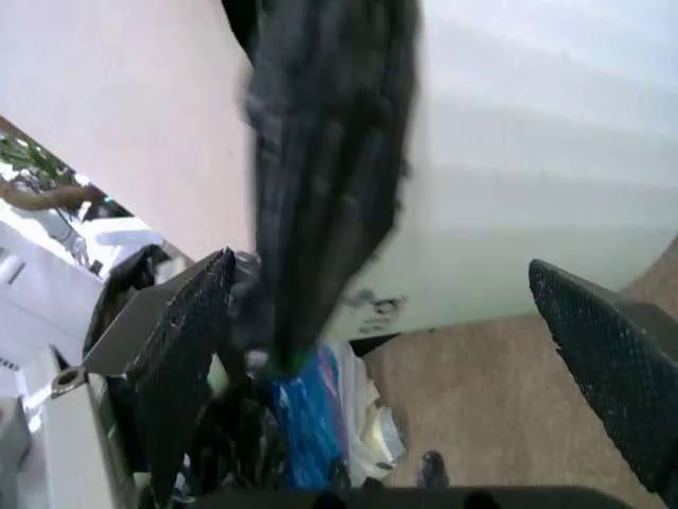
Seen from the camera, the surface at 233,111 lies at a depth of 55.4 cm.
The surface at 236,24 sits 37.6 cm from the camera.
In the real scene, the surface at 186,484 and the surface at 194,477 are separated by 1.6 cm, point to point.
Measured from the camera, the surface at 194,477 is 61.6 cm away.
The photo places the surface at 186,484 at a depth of 61.6 cm.
